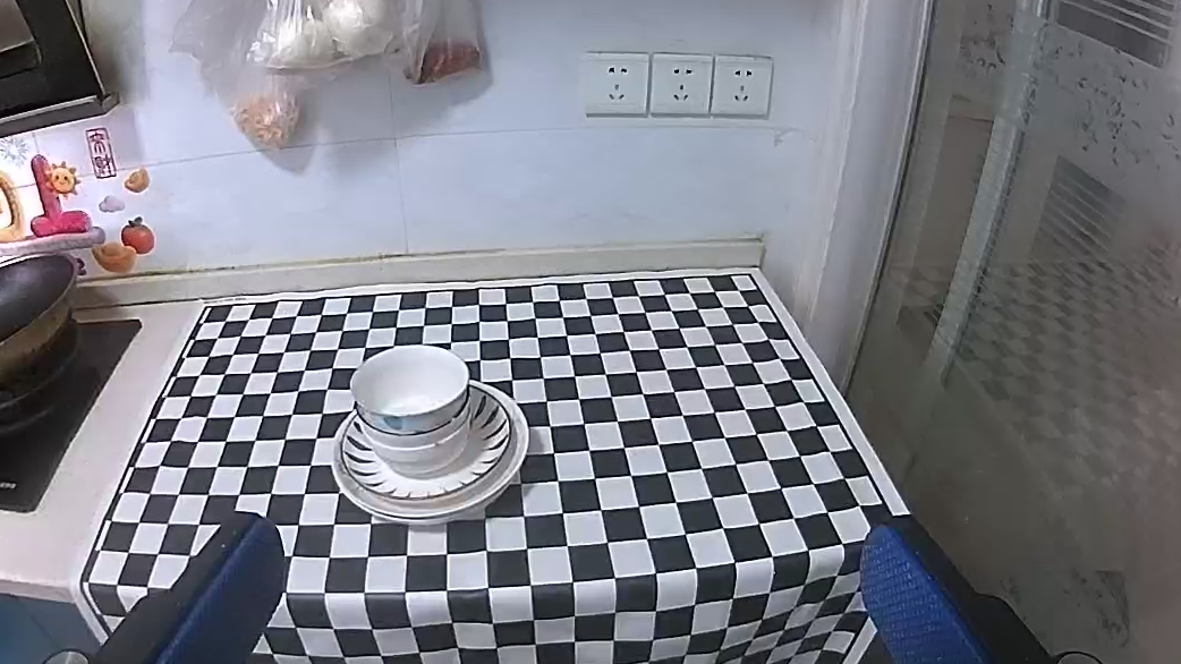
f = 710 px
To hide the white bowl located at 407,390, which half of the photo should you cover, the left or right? left
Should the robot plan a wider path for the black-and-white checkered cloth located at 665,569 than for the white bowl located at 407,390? yes
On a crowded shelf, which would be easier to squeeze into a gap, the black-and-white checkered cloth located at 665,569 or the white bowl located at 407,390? the white bowl
